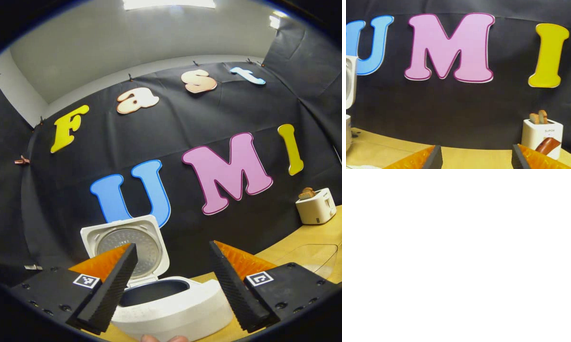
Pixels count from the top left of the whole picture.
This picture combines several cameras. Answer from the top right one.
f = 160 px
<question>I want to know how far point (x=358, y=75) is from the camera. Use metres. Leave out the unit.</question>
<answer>0.631</answer>
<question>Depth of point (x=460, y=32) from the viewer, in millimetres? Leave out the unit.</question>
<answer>578</answer>
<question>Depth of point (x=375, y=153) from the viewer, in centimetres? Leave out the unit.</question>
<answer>49.3</answer>
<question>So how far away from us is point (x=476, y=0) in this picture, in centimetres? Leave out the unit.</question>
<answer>57.8</answer>
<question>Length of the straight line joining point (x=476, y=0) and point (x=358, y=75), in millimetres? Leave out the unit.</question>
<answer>655</answer>
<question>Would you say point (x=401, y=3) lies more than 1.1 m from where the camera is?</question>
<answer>No.</answer>
